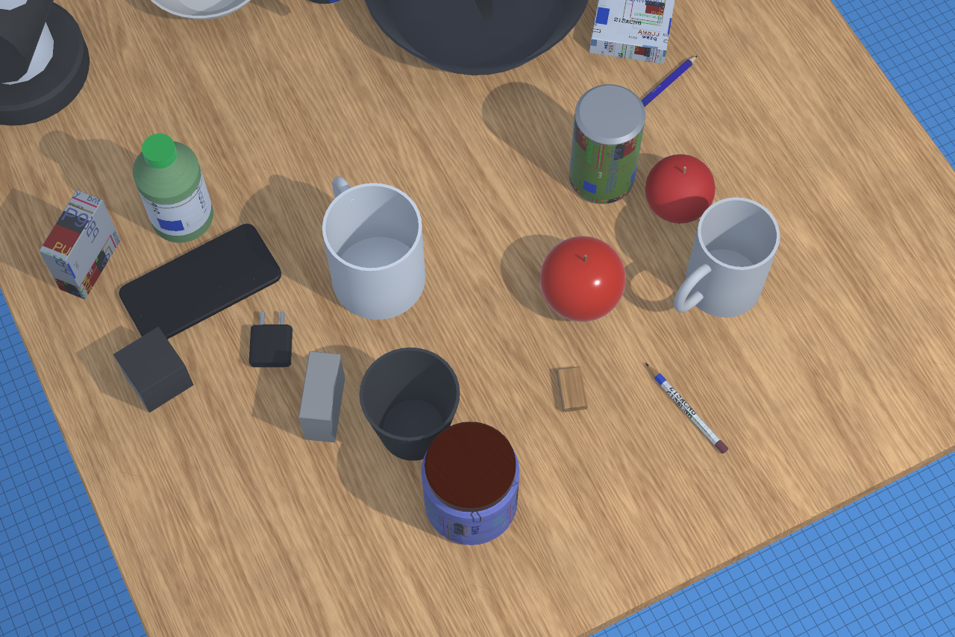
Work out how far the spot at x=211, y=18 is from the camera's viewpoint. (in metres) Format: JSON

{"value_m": 1.65}

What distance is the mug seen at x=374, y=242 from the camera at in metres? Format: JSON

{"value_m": 1.57}

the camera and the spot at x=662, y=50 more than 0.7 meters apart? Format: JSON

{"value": true}

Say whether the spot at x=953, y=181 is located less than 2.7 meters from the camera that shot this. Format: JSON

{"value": true}

